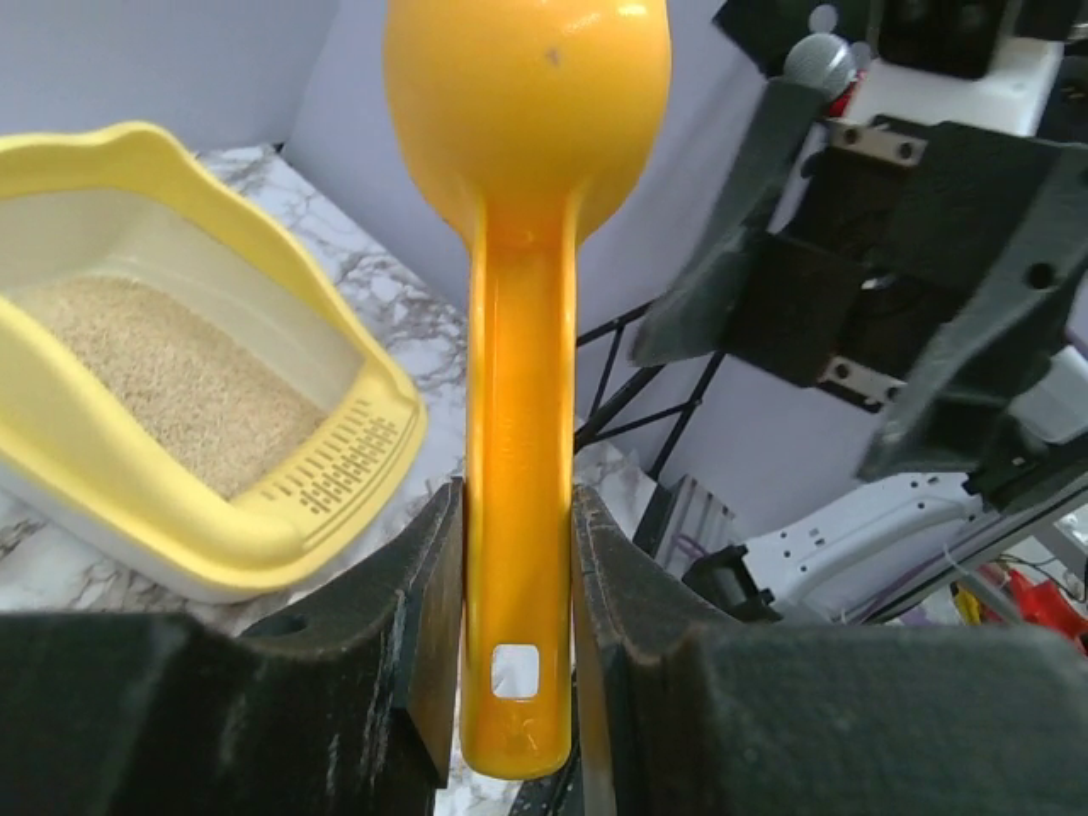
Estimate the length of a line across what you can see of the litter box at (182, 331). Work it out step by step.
Physical span ≈ 27.3 cm
Endpoints: (38, 508), (274, 221)
Span in pixels = sqrt((274 - 38)^2 + (508 - 221)^2) = 372 px
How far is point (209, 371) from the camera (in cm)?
57.6
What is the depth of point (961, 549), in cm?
81.1
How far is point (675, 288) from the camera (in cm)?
21.1
